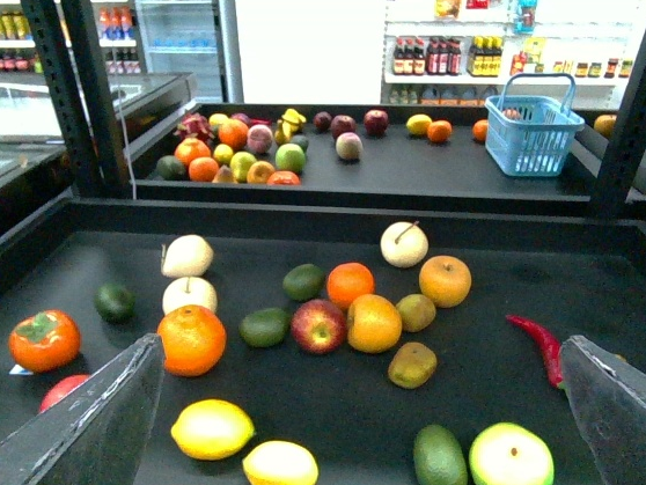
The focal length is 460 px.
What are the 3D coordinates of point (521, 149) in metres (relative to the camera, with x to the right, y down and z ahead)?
(0.517, -0.241, 1.202)

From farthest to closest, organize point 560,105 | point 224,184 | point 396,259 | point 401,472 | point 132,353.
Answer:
point 560,105
point 224,184
point 396,259
point 401,472
point 132,353

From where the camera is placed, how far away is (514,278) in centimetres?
85.7

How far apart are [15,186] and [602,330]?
1.172m

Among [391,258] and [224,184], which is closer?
[391,258]

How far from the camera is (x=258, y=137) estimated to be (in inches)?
55.20

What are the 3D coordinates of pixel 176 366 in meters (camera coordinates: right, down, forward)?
(-0.201, 0.170, 0.628)

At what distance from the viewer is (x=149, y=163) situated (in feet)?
4.327

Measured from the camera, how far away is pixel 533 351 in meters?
0.689

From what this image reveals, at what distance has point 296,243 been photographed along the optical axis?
0.991 m

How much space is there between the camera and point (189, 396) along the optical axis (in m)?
0.631

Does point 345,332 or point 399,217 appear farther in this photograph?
point 399,217

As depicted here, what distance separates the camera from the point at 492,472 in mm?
480

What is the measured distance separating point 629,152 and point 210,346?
0.857 metres

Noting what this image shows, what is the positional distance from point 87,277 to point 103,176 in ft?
0.834

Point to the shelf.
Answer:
(331, 215)

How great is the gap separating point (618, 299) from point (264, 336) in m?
0.614

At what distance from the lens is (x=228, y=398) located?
2.055 ft
